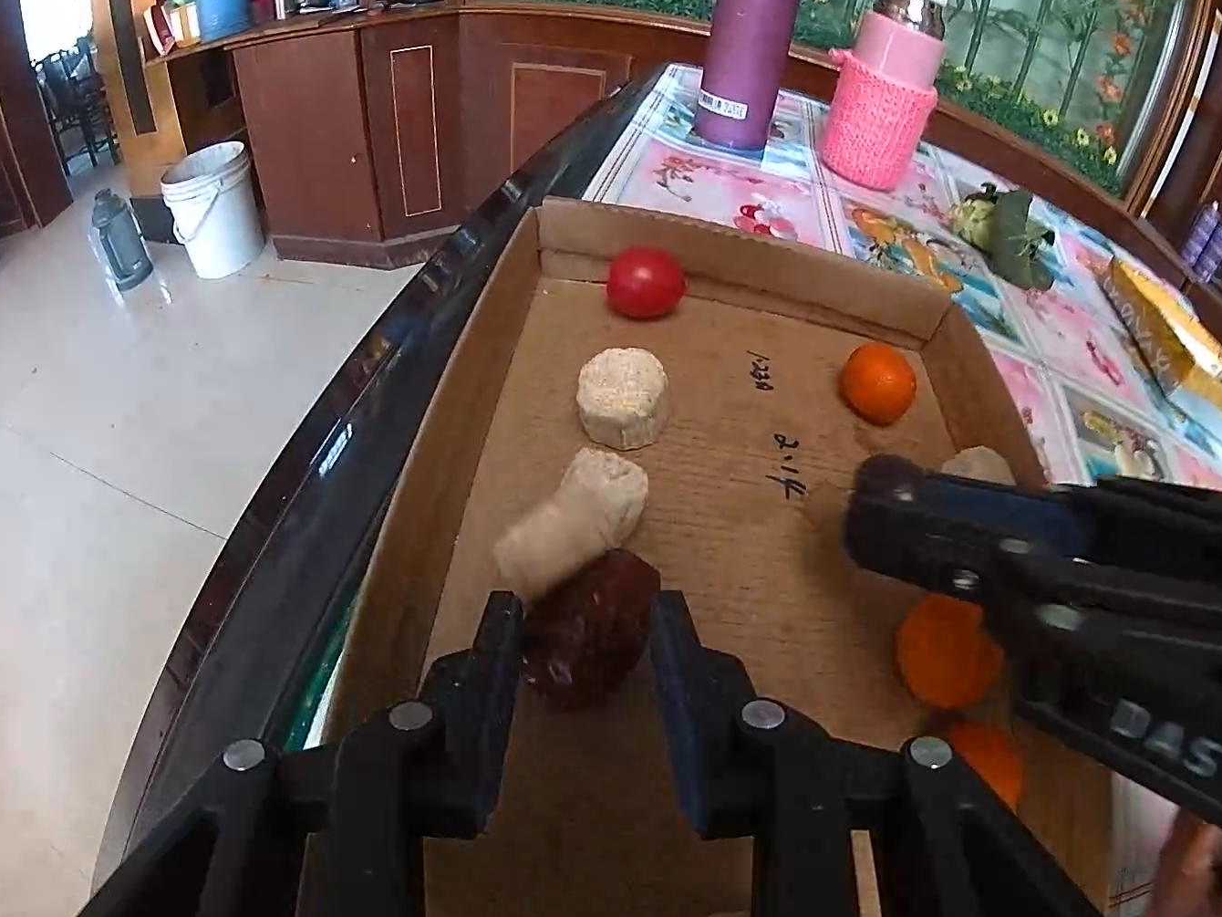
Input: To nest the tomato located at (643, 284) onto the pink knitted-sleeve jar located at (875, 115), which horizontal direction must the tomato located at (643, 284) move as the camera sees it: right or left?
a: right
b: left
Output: a
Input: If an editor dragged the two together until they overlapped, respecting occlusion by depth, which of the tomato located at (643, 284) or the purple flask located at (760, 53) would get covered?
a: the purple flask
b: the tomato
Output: a
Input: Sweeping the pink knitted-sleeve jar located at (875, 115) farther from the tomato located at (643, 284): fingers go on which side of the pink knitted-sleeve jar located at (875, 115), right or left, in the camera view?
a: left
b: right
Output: a
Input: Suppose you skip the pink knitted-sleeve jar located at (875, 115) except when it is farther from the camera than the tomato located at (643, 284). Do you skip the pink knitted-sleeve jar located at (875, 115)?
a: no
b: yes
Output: a
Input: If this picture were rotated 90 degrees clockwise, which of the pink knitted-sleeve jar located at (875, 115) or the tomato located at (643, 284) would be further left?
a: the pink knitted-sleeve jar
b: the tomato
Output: b
